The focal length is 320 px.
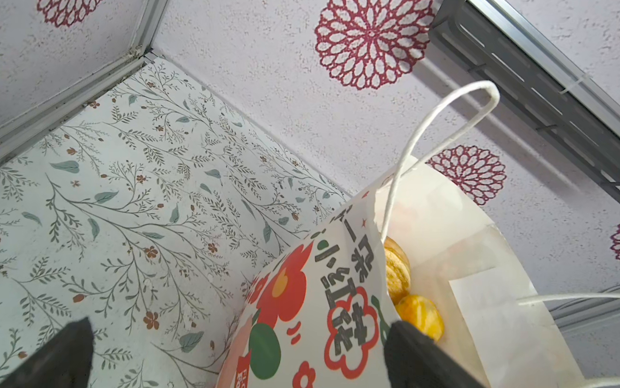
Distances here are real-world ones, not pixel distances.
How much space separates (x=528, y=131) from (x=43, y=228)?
84.0cm

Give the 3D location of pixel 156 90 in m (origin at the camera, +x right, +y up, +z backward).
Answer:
(-0.289, 0.182, -0.534)

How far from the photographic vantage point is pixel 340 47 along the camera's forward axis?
63.5 centimetres

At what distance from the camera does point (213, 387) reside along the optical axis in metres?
0.348

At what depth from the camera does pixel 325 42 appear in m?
0.631

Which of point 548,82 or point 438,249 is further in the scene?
point 548,82

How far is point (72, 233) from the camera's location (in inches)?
12.45

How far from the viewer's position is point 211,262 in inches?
16.79

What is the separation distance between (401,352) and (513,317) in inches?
10.12

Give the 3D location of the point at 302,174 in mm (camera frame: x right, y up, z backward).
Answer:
(-24, 41, -706)

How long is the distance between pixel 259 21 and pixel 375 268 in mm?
554

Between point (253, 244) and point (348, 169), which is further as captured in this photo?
point (348, 169)

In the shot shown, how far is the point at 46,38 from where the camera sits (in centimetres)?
34.0

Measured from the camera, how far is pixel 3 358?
23.2 cm

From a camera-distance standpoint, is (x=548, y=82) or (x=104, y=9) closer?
(x=104, y=9)

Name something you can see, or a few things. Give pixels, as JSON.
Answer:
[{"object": "fake bread", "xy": [417, 314]}, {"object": "white cord handles", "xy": [444, 113]}]

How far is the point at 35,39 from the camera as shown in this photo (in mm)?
325

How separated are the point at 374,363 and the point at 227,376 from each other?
17.6cm
